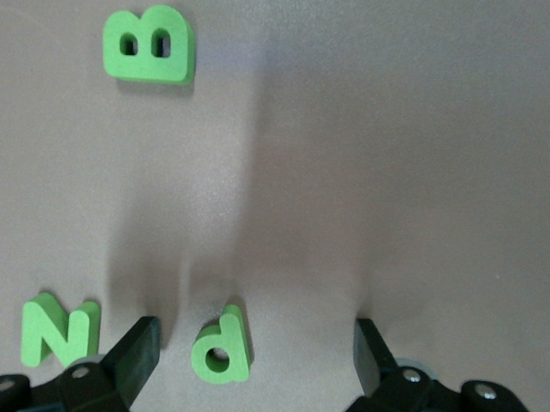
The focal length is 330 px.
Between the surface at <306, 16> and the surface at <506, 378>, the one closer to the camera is the surface at <306, 16>.
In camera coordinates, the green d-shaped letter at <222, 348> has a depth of 14 centimetres.
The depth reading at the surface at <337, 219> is 13 centimetres.
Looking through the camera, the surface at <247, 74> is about 13 centimetres away.
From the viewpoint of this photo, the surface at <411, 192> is 13 centimetres away.
